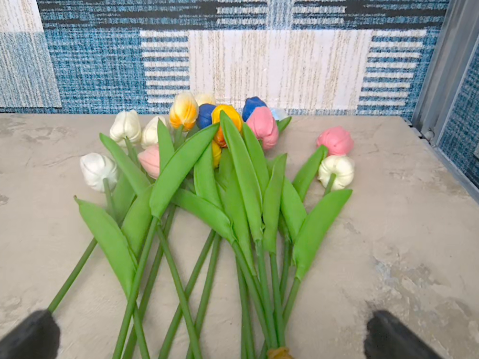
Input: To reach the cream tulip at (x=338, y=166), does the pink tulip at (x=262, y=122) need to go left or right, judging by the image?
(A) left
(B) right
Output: B
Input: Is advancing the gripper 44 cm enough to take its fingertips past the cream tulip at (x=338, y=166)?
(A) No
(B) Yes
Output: B
